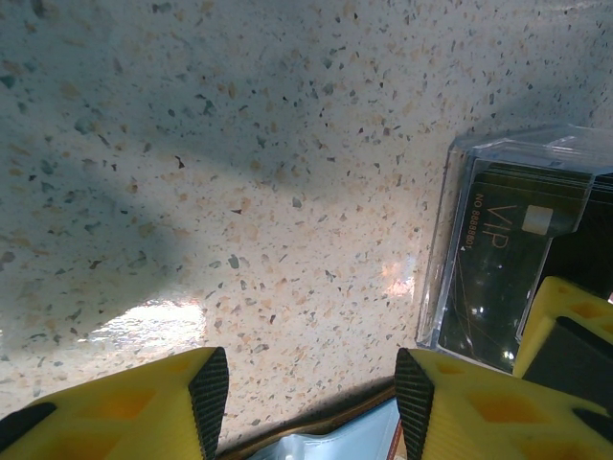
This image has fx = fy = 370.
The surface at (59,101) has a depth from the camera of 7.5 centimeters.
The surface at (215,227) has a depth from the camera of 10.5 centimeters.
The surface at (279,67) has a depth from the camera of 9.8 centimeters.
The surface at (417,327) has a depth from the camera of 18.8 centimeters.
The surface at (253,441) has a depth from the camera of 15.0 centimeters.
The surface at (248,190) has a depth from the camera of 10.6 centimeters.
